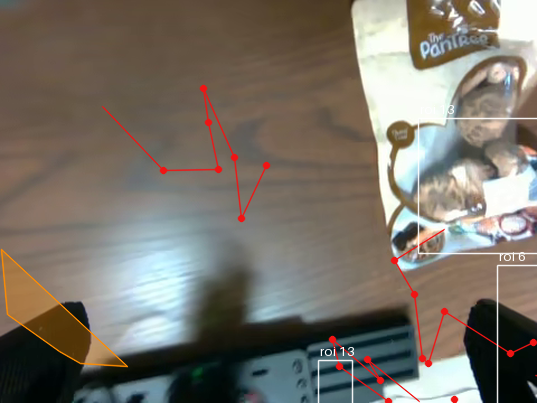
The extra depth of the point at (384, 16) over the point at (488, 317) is 8.1 in.
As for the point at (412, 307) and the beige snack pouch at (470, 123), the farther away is the point at (412, 307).
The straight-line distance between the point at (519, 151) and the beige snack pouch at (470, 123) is 1.6 in.
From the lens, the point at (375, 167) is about 12.6 in away.
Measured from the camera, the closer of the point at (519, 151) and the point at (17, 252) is the point at (519, 151).
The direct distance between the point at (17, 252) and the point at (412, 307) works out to 14.3 in.
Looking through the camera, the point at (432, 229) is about 12.0 in away.
